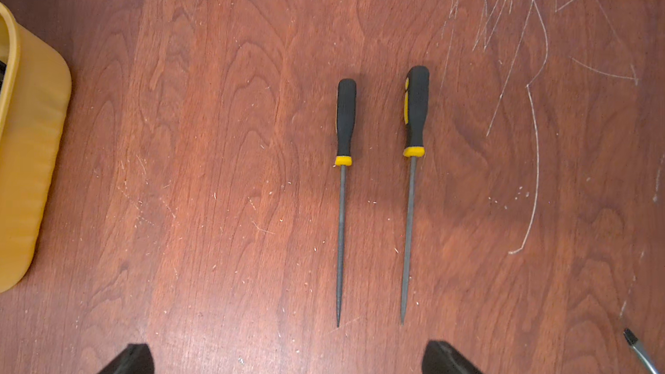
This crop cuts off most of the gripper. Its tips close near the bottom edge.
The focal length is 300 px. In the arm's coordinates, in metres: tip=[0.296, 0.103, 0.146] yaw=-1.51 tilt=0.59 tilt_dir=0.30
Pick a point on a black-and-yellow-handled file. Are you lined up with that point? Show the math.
Black-and-yellow-handled file: pixel (346, 98)
Spot straight below the gripper: (320, 284)
Offset right in the picture ~ 0.020 m
Offset up in the picture ~ 0.129 m
Picture right, in the arm's axes = (cos(yaw), sin(yaw)) = (cos(-1.51), sin(-1.51)) = (0.061, -0.998)
Picture up, in the arm's axes = (-sin(yaw), cos(yaw)) = (0.998, 0.061)
Move = offset right * picture right + offset up * picture up = 0.020 * (0.061, -0.998) + 0.129 * (0.998, 0.061) = (0.130, -0.012) m
Target = tip + move = (0.296, 0.103) + (0.130, -0.012) = (0.426, 0.091) m
Length of the move = sqrt(0.130**2 + (-0.012)**2) = 0.131 m
Lined up (within 0.02 m)? 0.131 >= 0.02, so no
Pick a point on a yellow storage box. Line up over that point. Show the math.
Yellow storage box: pixel (12, 177)
Spot straight below the gripper: (320, 284)
Offset right in the picture ~ -0.246 m
Offset up in the picture ~ 0.075 m
Picture right, in the arm's axes = (cos(yaw), sin(yaw)) = (cos(-1.51), sin(-1.51)) = (0.061, -0.998)
Picture up, in the arm's axes = (-sin(yaw), cos(yaw)) = (0.998, 0.061)
Move = offset right * picture right + offset up * picture up = -0.246 * (0.061, -0.998) + 0.075 * (0.998, 0.061) = (0.060, 0.250) m
Target = tip + move = (0.296, 0.103) + (0.060, 0.250) = (0.356, 0.353) m
Length of the move = sqrt(0.060**2 + 0.250**2) = 0.257 m
Lined up to begin with (within 0.02 m)? 0.257 >= 0.02, so no
